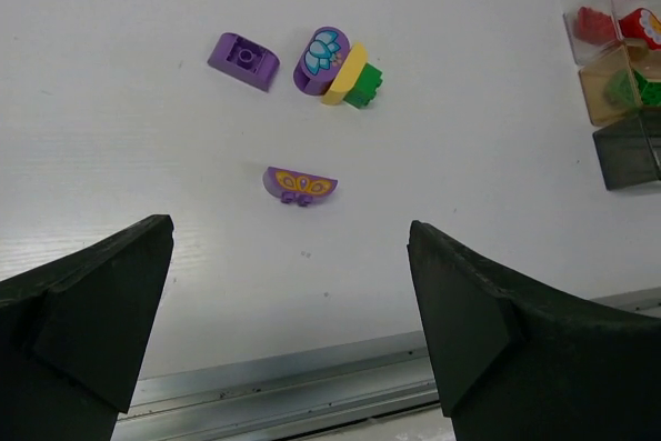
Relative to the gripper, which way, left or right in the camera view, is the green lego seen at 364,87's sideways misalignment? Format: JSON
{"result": "right"}

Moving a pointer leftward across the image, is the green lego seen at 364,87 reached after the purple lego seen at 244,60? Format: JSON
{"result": "no"}

